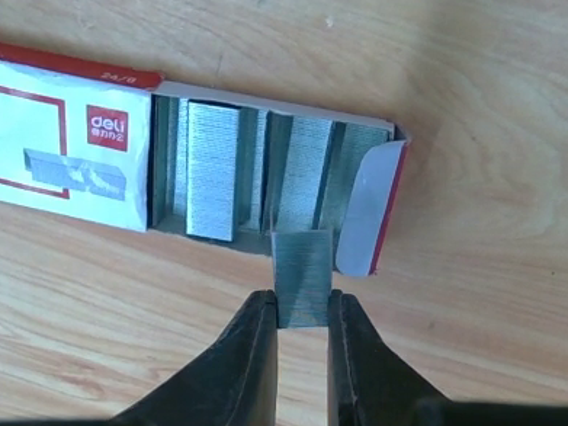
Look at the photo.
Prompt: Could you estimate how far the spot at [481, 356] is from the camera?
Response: 0.175 metres.

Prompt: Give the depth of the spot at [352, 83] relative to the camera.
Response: 0.142 metres.

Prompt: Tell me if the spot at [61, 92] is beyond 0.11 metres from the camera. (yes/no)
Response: Yes.

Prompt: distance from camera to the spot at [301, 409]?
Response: 0.198 metres.

